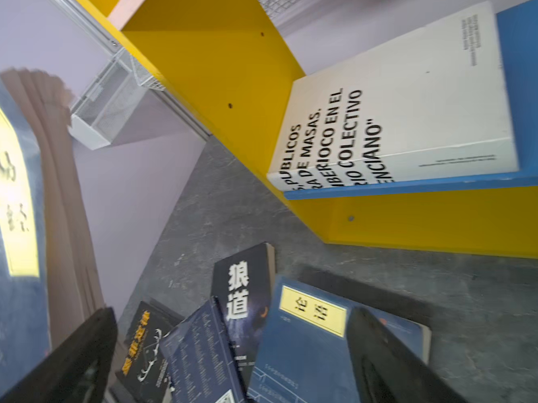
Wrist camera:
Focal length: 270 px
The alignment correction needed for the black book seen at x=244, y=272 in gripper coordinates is 3 centimetres to the right and 30 centimetres down.
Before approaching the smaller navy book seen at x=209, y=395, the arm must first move 3 centimetres to the left and 39 centimetres down.
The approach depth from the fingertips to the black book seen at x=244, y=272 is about 30 centimetres.
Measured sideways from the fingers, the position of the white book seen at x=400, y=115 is 16 centimetres to the right.
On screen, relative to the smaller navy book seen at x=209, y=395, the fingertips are higher.
